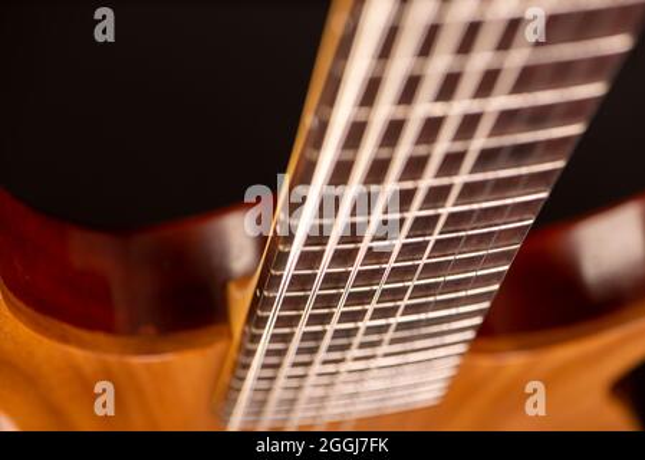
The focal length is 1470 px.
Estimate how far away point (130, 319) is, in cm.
33.8
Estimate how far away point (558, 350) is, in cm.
34.1
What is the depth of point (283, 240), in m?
0.29
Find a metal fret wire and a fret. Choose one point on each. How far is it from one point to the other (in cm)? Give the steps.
Metal fret wire: at (543, 53), depth: about 24.1 cm
Fret: at (487, 143), depth: about 26.1 cm
Difference in the image plane: about 1.5 cm
Depth difference = 26.1 - 24.1 = 2.0 cm
Straight-line distance = sqrt(difference in the image plane^2 + depth difference^2) = sqrt(1.5^2 + 2.0^2) = 2.5 cm
